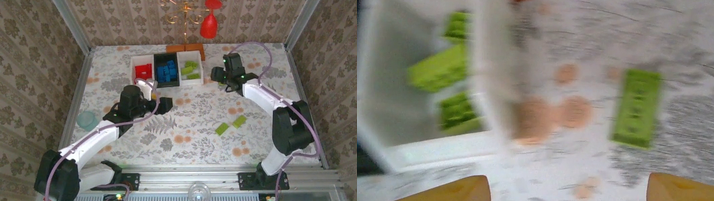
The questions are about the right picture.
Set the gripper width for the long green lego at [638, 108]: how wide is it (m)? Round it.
Approximately 0.03 meters
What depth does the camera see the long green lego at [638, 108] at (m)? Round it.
Approximately 0.22 meters
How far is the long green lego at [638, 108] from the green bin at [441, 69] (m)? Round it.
Approximately 0.19 meters
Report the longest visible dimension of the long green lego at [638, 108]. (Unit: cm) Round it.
Approximately 7 centimeters
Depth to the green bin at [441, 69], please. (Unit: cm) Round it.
Approximately 25 centimeters
